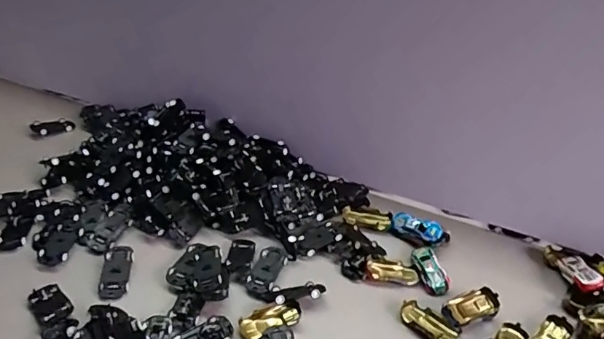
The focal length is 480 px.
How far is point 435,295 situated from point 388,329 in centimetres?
7.2

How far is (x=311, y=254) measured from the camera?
56.9 cm

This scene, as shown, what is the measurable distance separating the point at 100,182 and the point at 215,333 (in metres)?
0.27

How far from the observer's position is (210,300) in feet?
1.63

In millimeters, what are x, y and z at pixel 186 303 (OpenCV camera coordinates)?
(-120, 139, 495)

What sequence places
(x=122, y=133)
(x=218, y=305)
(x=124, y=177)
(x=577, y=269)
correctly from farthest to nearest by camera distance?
(x=122, y=133)
(x=124, y=177)
(x=577, y=269)
(x=218, y=305)

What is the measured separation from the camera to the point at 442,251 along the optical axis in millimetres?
581

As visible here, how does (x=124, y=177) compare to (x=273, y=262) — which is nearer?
(x=273, y=262)

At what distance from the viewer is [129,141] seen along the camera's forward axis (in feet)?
2.13

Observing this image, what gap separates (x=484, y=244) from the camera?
60.7 centimetres

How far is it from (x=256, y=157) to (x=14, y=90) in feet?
1.64

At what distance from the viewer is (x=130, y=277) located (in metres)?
0.53

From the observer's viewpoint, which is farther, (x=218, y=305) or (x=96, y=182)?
(x=96, y=182)

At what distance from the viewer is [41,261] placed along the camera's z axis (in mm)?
532

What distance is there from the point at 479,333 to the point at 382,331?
99mm

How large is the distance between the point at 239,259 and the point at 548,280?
363mm

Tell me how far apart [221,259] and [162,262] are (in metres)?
0.07

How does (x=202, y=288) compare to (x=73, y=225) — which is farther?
(x=73, y=225)

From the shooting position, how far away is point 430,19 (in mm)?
718

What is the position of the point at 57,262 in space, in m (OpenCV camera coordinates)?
(-0.271, 0.103, 0.529)

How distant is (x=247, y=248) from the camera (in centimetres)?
57.6

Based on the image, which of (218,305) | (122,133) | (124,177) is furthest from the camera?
(122,133)

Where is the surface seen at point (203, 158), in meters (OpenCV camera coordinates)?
(-0.129, -0.014, 0.627)
